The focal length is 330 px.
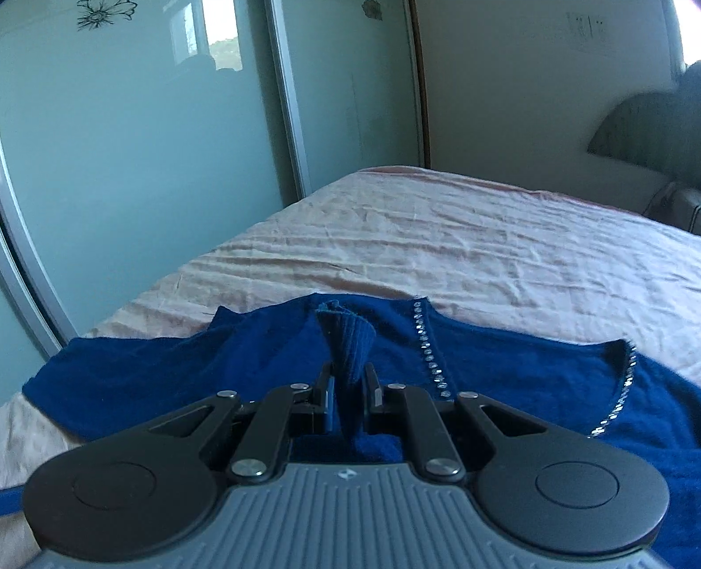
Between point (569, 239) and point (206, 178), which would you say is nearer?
point (569, 239)

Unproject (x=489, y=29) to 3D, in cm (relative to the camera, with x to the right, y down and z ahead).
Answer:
(57.1, -104.7, 96.3)

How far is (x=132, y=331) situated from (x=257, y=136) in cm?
66.1

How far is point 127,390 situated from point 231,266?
19.4cm

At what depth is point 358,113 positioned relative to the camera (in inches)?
40.44

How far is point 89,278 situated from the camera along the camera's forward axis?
0.523m

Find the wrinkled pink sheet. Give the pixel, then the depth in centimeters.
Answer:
[439, 245], 37.0 centimeters

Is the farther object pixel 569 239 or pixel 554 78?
pixel 554 78

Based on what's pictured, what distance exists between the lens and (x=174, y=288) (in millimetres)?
345

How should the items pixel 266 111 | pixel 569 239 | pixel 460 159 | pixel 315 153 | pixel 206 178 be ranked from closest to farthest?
pixel 569 239 → pixel 206 178 → pixel 266 111 → pixel 315 153 → pixel 460 159

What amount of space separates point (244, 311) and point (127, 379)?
127 mm

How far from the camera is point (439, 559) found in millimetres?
34

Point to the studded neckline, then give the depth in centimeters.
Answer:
(432, 350), 23.2 centimeters

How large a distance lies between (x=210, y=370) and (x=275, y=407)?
0.489 ft

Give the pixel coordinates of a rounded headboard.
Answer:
(637, 129)

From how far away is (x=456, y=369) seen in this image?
21.6 cm

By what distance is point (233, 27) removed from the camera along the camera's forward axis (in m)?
0.594

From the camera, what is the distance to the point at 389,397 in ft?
0.308

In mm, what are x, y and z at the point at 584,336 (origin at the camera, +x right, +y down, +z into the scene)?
(196, 42, 223)

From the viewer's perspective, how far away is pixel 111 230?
1.787ft
